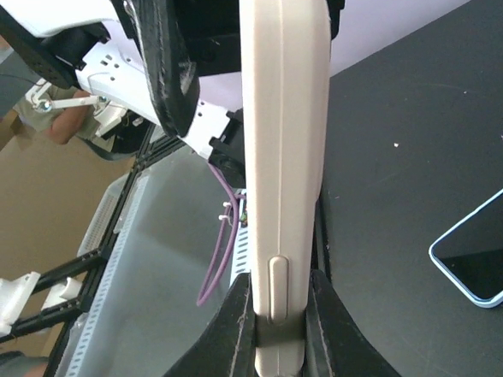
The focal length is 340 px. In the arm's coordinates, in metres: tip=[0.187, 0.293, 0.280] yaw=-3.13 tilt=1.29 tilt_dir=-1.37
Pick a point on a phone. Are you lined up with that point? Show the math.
Phone: pixel (493, 252)
Going straight down, the gripper lands: below the image
Error right in the image ~ 0.068 m
Error up in the image ~ 0.122 m
Image right, in the arm's axes = (cos(yaw), sin(yaw)) = (cos(-3.13), sin(-3.13)) = (-1.000, -0.012)
Image up, in the arm's axes = (-sin(yaw), cos(yaw)) = (0.012, -1.000)
Move = error right * image right + error up * image up = 0.068 * (-1.000, -0.012) + 0.122 * (0.012, -1.000) = (-0.067, -0.123) m
Target = tip + move = (0.187, 0.293) + (-0.067, -0.123) = (0.120, 0.170) m
Length of the move = sqrt((-0.067)**2 + (-0.123)**2) = 0.140 m
Lined up (within 0.02 m)? 0.140 >= 0.02, so no
